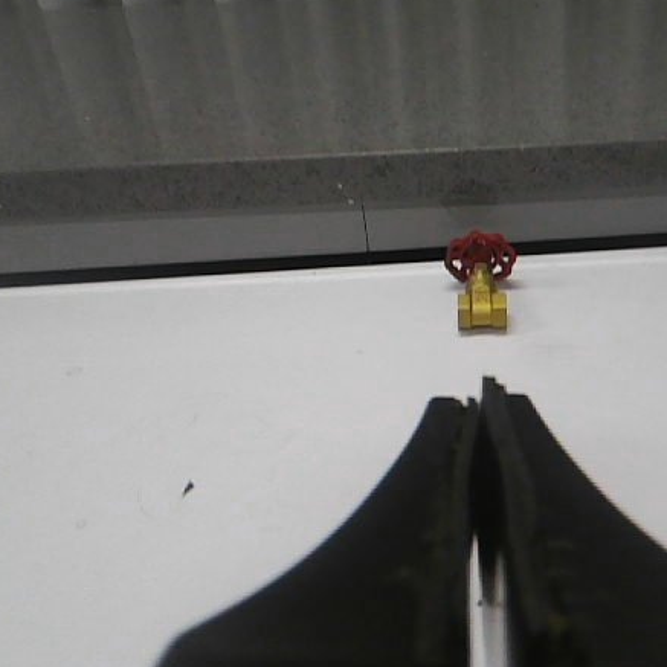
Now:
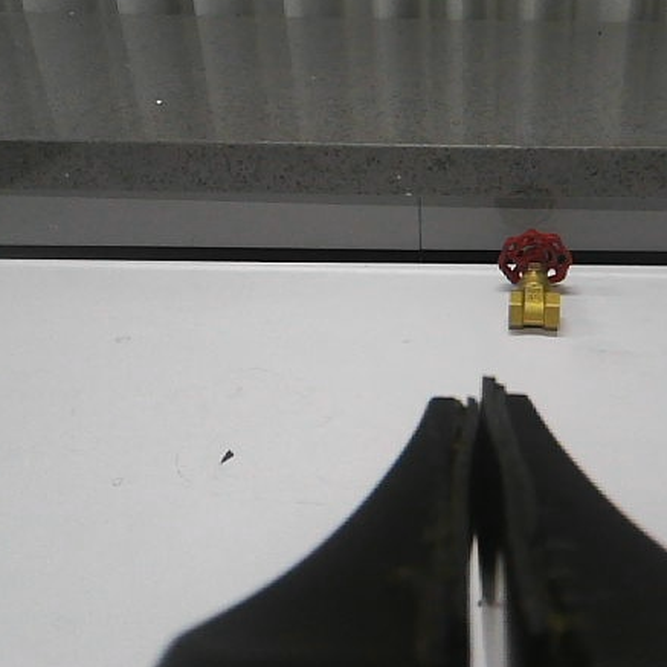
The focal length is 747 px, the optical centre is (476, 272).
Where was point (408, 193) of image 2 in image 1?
[350, 200]
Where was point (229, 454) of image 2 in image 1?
[190, 485]
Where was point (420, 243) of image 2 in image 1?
[365, 246]
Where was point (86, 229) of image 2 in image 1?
[26, 257]
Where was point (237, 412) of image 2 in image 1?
[195, 442]
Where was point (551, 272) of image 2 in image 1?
[497, 269]
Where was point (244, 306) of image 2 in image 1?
[195, 326]
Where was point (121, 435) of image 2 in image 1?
[81, 476]
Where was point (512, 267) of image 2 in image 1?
[458, 266]
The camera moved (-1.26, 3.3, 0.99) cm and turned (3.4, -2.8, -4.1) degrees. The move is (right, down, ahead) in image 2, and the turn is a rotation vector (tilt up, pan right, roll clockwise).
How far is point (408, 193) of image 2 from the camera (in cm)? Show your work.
Match in image 1: (350, 200)
Lens distortion: small
Without the rotation = (350, 200) rotated by (-3.4, 2.8, 4.1) degrees = (392, 237)
Disparity in y = 237 - 193 = 44 px
Pixels from centre = 237 - 272 = -35 px
Depth = (focal length × move down - pixels from centre × move ahead) / disparity = (747 × 3.3 - (-35) × 0.99) / 44 = (2465.1 - (-34.65)) / 44 = 2499.75 / 44 = 56.8 cm
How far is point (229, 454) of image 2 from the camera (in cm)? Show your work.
Match in image 1: (190, 485)
Lens distortion: small
Without the rotation = (190, 485) rotated by (-3.4, 2.8, 4.1) degrees = (210, 510)
Disparity in y = 510 - 454 = 56 px
Pixels from centre = 510 - 272 = 238 px
Depth = (focal length × move down - pixels from centre × move ahead) / disparity = (747 × 3.3 - 238 × 0.99) / 56 = (2465.1 - 235.62) / 56 = 2229.48 / 56 = 39.8 cm
